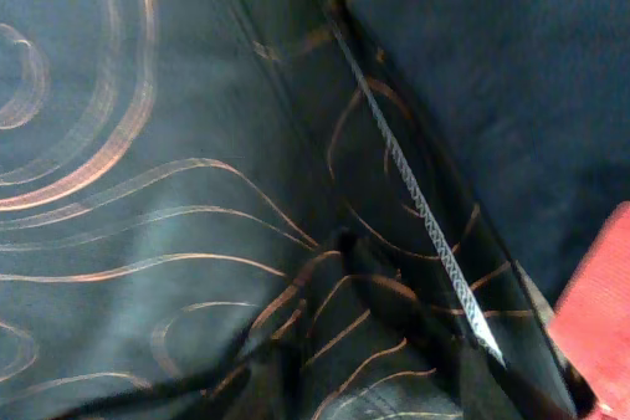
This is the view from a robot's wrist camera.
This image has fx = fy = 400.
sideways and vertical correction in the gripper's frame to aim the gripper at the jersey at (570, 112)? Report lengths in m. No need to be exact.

right by 0.04 m, then up by 0.06 m

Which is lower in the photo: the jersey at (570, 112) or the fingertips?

the fingertips

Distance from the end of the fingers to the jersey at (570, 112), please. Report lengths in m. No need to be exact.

0.07 m

